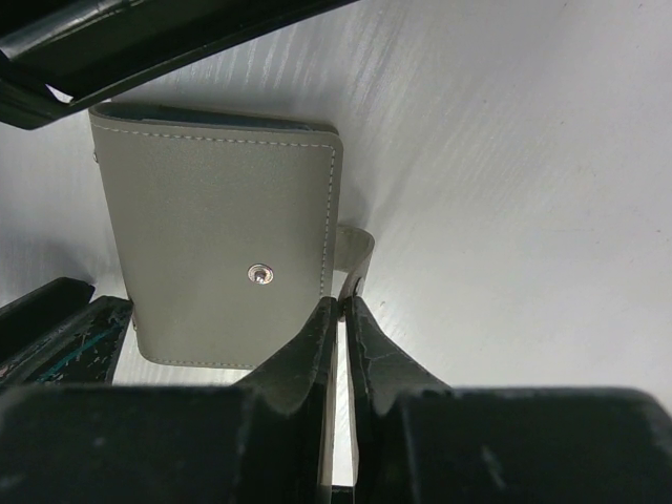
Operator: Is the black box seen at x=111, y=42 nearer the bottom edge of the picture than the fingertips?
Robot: No.
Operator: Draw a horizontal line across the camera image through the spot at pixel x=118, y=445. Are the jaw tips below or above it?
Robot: In the camera image, the jaw tips are above the spot at pixel x=118, y=445.
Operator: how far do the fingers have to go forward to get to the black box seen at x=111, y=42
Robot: I'd say 1.7 centimetres.
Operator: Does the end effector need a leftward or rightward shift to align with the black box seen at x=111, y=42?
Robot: Left!
